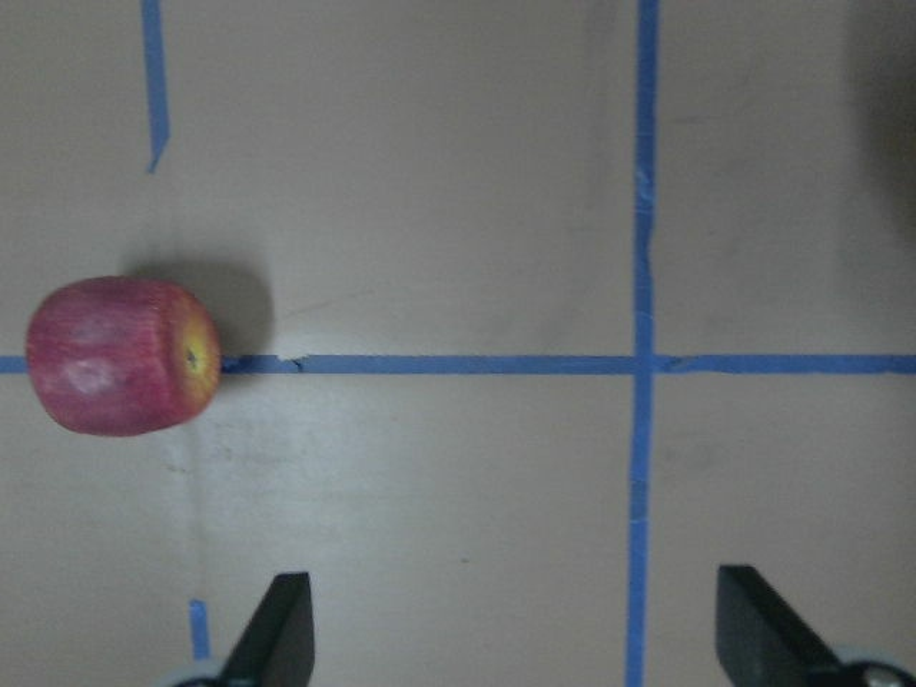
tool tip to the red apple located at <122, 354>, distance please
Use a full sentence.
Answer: The red apple located at <122, 354> lies roughly 20.8 centimetres from the fingertips.
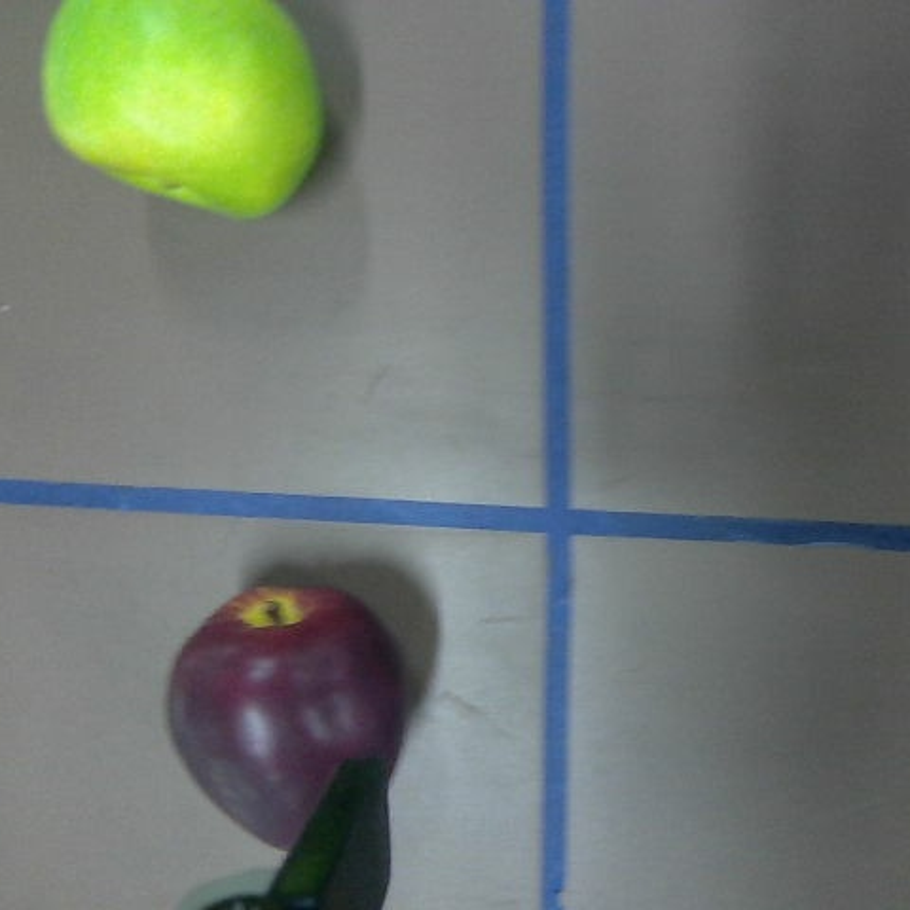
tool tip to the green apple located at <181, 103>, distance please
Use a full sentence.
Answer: The green apple located at <181, 103> lies roughly 22.2 centimetres from the fingertips.
